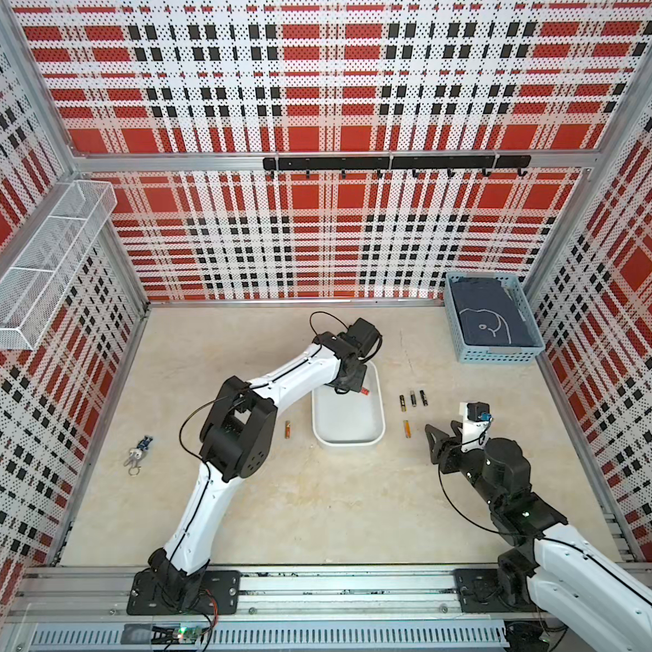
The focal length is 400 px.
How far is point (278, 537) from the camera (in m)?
0.819
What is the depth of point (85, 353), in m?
0.988
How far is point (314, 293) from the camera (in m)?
1.280
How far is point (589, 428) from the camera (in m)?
0.990
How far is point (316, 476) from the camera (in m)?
0.898
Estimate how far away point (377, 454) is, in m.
0.925
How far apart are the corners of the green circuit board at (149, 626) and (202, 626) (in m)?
0.109
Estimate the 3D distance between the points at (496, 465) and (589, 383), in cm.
53.6
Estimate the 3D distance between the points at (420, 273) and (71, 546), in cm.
110.3
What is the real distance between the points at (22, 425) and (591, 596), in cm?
97.2
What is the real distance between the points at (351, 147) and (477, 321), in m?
0.546
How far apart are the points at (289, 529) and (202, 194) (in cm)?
80.3
